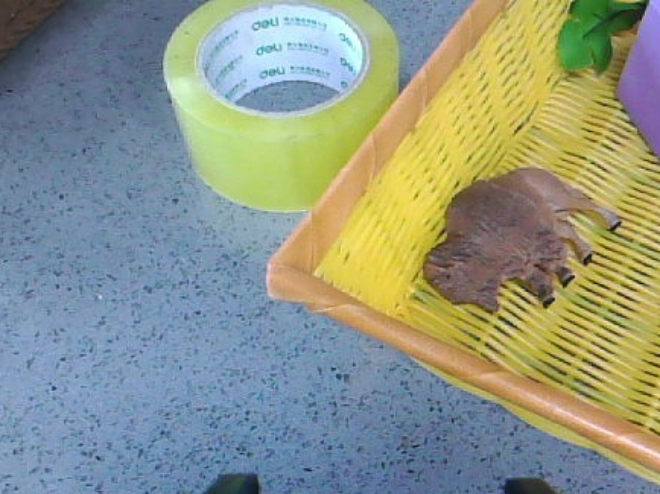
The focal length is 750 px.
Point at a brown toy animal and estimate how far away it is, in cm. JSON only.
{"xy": [510, 224], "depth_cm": 31.2}
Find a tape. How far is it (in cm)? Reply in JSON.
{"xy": [269, 160], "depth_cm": 33.7}
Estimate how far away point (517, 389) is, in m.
0.239
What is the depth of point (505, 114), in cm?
35.9
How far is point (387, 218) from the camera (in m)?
0.295
